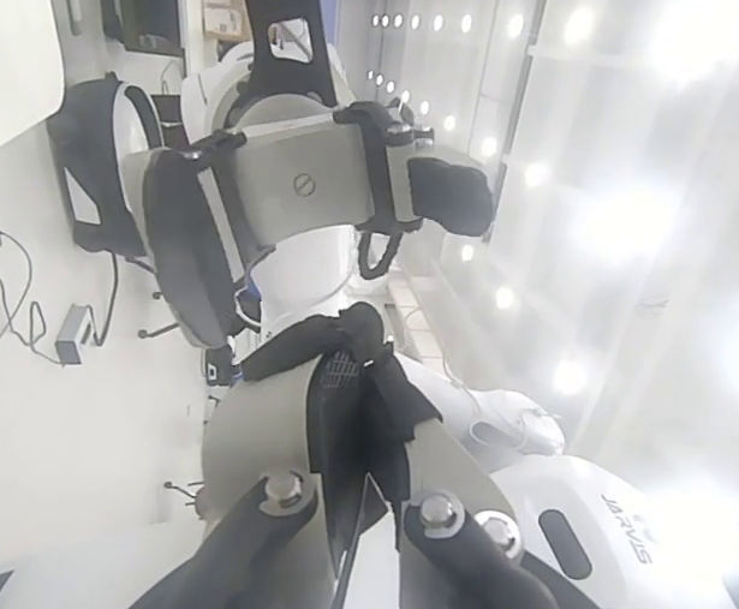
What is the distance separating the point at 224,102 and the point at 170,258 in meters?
0.137

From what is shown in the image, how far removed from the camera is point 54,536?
2.026 meters

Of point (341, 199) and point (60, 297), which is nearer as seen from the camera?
point (341, 199)

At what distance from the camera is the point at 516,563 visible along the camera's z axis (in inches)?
3.12

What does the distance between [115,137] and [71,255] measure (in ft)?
1.767

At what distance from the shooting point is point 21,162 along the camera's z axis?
1.955 m

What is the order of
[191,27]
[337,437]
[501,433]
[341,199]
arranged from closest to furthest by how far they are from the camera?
[337,437], [341,199], [501,433], [191,27]

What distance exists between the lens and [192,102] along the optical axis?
34.0cm

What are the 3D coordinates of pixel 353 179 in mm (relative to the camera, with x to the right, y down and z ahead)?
(-6, -46, 215)

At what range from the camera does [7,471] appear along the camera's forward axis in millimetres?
1733

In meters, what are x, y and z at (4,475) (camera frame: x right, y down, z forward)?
(-1.192, 0.570, 1.704)

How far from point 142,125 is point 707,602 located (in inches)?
101.88

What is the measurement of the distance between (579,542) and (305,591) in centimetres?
41.9

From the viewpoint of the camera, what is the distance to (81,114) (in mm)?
2211

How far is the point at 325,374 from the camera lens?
126 mm

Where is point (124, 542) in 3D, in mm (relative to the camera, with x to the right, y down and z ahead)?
(-216, 212, 450)

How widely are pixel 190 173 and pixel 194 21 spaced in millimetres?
2028

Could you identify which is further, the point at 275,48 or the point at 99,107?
the point at 99,107

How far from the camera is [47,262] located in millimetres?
2102

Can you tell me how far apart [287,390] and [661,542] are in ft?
1.468

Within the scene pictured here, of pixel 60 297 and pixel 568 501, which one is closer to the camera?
pixel 568 501

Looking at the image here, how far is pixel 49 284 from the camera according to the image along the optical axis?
2.111 meters

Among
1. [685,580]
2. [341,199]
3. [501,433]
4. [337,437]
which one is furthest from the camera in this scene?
[501,433]
